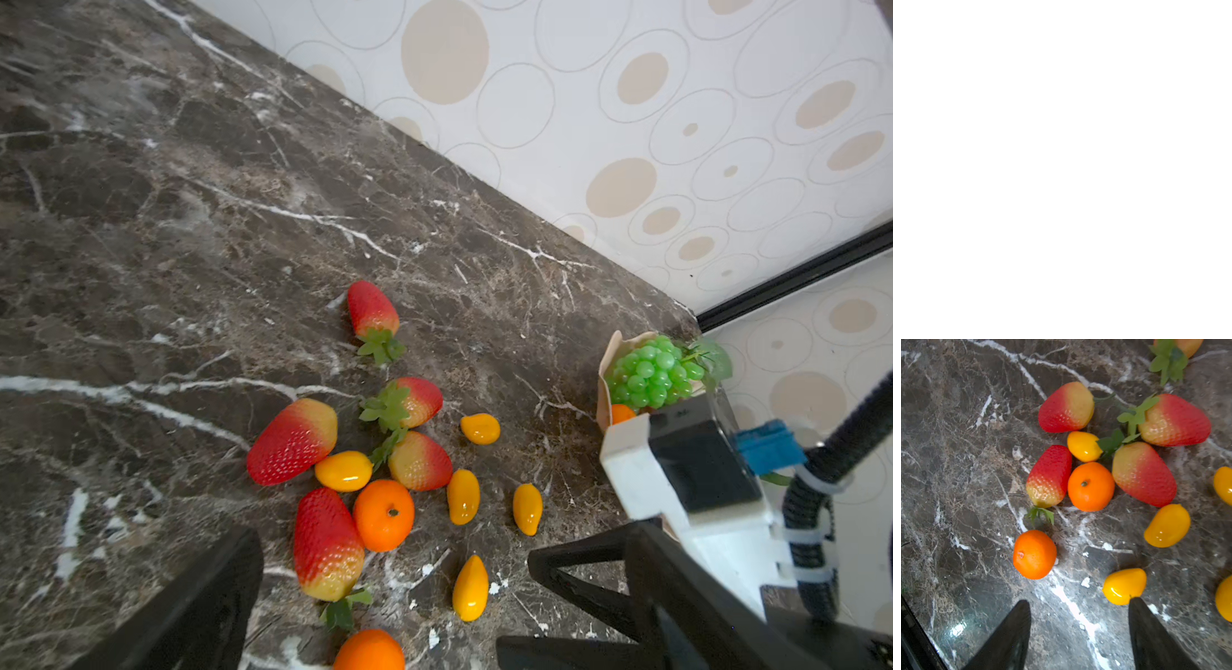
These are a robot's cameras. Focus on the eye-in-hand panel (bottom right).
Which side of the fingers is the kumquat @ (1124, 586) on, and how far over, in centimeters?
Should be 3.8 centimeters to the right.
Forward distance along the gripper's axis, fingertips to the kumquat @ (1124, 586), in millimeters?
About 46 millimeters.
